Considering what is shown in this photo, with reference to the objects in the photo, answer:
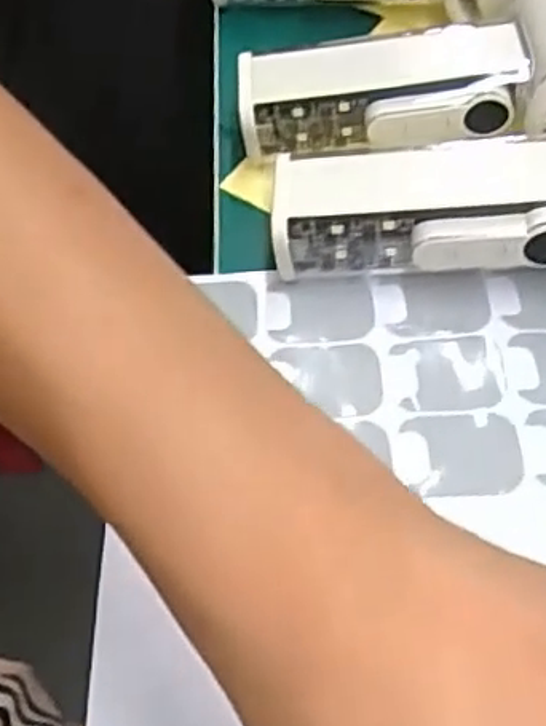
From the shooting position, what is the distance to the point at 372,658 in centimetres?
14.3

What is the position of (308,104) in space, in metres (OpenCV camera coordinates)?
(0.012, -0.089, 0.312)

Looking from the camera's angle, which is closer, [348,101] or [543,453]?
[543,453]

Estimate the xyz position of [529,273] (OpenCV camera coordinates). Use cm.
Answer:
(8.2, -2.9, 29.5)

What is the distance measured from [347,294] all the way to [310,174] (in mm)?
40

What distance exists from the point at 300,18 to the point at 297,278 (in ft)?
0.458

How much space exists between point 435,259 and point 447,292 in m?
0.016

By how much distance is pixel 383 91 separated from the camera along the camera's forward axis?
30.7 centimetres

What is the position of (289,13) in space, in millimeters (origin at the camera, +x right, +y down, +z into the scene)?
(7, -146, 376)

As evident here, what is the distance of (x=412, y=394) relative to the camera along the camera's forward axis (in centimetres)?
27.9

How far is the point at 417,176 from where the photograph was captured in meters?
0.296

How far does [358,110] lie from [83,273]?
0.525ft

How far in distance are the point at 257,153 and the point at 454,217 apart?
82mm

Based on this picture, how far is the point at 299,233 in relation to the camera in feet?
0.943

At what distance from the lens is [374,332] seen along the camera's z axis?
290 millimetres

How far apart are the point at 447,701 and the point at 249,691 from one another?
30 millimetres

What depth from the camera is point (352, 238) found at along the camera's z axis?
288mm

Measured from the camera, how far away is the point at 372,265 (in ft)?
0.963

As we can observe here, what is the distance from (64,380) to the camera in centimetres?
16.8
